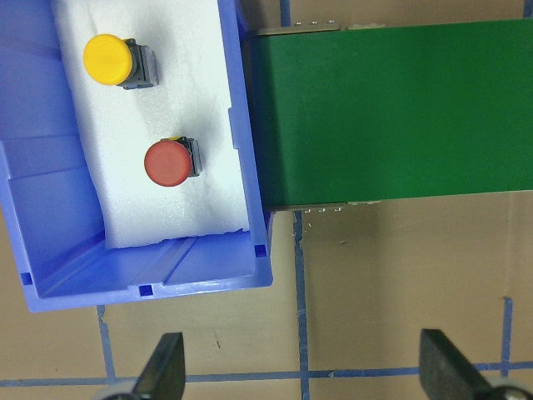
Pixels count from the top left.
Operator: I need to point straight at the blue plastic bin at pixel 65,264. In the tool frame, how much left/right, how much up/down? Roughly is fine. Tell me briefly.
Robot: It's 0.20m to the left and 0.02m down.
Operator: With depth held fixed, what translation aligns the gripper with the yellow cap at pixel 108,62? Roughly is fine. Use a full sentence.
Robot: Before approaching the yellow cap at pixel 108,62, the arm must first move 0.14m to the left and 0.15m up.
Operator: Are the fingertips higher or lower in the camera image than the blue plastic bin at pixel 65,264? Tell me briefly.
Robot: In the camera image, the fingertips appear lower than the blue plastic bin at pixel 65,264.
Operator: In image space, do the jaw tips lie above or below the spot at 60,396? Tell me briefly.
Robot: The jaw tips appear above the spot at 60,396 in the picture.
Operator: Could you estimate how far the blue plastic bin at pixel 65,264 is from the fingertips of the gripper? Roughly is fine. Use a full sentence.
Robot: The blue plastic bin at pixel 65,264 is located 0.27m from the end effector's fingertips.
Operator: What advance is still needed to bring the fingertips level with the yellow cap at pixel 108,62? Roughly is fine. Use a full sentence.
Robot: Projected onto the approach axis, the distance from the fingertips to the yellow cap at pixel 108,62 comes to 0.16m.
